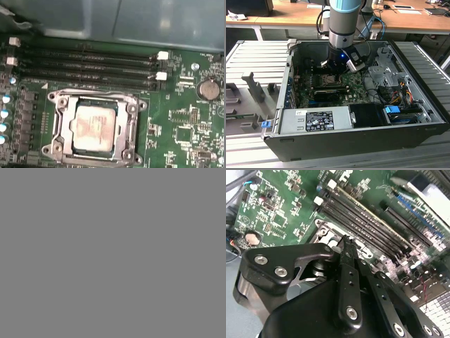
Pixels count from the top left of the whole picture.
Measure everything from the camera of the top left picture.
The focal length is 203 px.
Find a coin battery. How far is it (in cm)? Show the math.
Position in the image: (210, 89)
Edge pixels: (198, 95), (219, 85)
Apparent size = sqrt((219 - 198)^2 + (95 - 85)^2) = 23 px
Actual size: about 2.3 cm
Depth = focal length * actual size / apparent size = 203 * 2.3 / 23 = 20.3 cm
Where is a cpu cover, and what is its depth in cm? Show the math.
Position in the image: (64, 129)
Edge pixels: (53, 125), (136, 132)
Apparent size = sqrt((136 - 53)^2 + (132 - 125)^2) = 83 px
Actual size: about 8.3 cm
Depth = focal length * actual size / apparent size = 203 * 8.3 / 83 = 20.3 cm
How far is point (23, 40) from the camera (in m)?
0.203
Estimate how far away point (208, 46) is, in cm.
20.1
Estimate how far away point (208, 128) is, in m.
0.207
